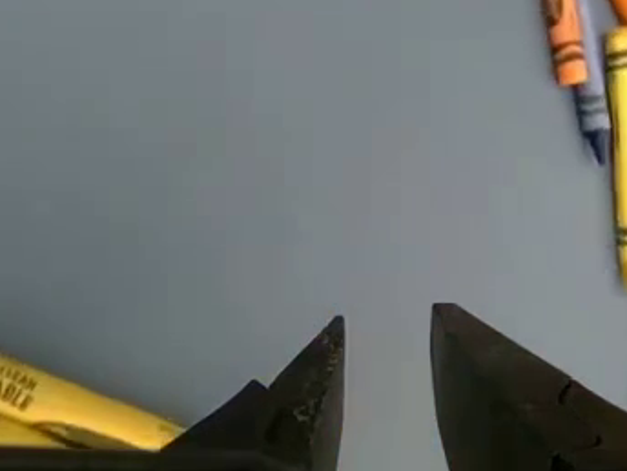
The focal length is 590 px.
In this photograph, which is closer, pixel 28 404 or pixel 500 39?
pixel 28 404

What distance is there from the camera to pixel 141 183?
113 millimetres

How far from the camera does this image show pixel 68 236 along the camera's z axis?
0.346 feet

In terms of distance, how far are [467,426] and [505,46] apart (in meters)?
0.127

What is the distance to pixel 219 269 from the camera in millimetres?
122

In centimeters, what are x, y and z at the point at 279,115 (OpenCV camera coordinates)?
(-0.7, -2.6, 13.0)

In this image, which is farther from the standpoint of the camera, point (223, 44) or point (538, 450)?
point (223, 44)

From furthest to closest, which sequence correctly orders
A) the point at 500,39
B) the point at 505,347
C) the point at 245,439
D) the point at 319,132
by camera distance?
the point at 500,39 > the point at 319,132 > the point at 505,347 > the point at 245,439

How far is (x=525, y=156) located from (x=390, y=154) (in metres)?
0.054

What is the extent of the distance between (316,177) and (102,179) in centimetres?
4.7

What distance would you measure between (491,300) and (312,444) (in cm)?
12.0

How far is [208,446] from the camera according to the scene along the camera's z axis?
58 mm

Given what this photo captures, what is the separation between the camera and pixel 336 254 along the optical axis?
13.8cm

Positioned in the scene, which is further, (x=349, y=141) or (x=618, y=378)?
(x=618, y=378)

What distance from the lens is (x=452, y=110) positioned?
16.0 cm

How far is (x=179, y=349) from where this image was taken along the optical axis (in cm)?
11.7

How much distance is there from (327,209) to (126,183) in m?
0.046

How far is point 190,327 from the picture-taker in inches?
4.65

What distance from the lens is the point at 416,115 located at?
0.153m

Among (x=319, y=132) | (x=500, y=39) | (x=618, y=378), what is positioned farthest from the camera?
(x=618, y=378)

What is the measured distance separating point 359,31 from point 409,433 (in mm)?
101

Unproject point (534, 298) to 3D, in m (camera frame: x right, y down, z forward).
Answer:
(0.067, 0.019, 0.179)

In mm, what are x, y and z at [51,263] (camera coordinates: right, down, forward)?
(-46, 5, 104)
